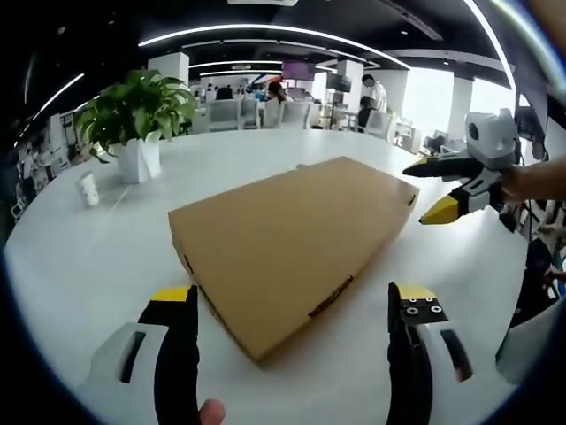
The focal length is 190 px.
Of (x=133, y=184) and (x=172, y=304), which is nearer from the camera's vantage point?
(x=172, y=304)

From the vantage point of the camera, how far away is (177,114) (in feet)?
1.32

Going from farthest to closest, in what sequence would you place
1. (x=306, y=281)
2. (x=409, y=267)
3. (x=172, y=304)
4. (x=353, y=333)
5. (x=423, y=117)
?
1. (x=423, y=117)
2. (x=409, y=267)
3. (x=353, y=333)
4. (x=306, y=281)
5. (x=172, y=304)

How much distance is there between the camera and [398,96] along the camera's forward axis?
158.04 inches

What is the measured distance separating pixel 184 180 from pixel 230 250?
1.254 feet

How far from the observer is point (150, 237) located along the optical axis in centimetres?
24.2

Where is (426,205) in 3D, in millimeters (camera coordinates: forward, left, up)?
(381, -340, 1)

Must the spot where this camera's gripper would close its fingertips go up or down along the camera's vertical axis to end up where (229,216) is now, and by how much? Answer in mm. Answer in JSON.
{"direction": "up", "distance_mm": 42}

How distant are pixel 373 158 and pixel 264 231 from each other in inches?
25.57

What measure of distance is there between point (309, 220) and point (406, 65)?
6069 millimetres

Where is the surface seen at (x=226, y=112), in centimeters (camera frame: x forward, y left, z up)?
(203.9, 80.2, 116.4)

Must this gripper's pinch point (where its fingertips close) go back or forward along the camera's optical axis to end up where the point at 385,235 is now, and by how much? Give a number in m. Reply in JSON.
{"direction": "forward", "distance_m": 0.021}

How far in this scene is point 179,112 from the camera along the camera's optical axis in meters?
0.40

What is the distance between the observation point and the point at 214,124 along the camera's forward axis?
208.4cm

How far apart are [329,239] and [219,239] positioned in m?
0.08

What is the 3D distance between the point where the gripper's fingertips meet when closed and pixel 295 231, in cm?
3.7

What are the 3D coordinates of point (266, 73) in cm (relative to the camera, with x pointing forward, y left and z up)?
(500.9, 80.6, 437.6)

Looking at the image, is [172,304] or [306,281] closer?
[172,304]

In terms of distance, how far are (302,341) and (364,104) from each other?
3277mm

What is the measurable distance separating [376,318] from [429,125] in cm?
513.2

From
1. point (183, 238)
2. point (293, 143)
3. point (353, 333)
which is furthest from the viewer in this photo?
point (293, 143)

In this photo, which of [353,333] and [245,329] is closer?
[245,329]

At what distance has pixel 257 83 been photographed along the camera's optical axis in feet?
16.69

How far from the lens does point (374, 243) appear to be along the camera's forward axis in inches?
5.39

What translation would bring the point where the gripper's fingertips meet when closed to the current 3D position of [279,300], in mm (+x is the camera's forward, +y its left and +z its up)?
(-27, 4, -3)

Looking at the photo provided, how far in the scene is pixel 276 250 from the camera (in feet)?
0.42

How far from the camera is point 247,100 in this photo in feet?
7.97
